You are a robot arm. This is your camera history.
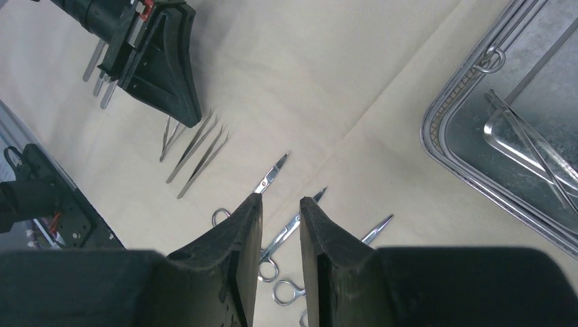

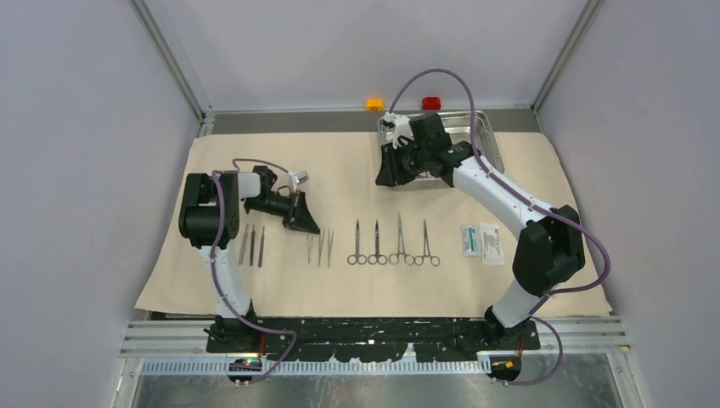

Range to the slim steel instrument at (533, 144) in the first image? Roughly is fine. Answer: 0.23 metres.
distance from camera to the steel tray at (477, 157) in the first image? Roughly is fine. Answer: 0.25 metres.
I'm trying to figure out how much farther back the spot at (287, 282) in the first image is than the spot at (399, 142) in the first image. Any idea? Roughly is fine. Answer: 0.05 metres.
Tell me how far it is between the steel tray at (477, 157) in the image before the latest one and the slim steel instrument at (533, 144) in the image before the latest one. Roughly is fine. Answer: 0.04 metres.
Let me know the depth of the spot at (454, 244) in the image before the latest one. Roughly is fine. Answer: 0.26 metres.
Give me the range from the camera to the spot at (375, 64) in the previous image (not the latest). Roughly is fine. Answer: 0.28 metres.
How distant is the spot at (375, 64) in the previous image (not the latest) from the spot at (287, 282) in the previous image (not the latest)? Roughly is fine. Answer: 0.24 metres.
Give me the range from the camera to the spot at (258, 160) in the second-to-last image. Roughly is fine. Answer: 0.33 metres.
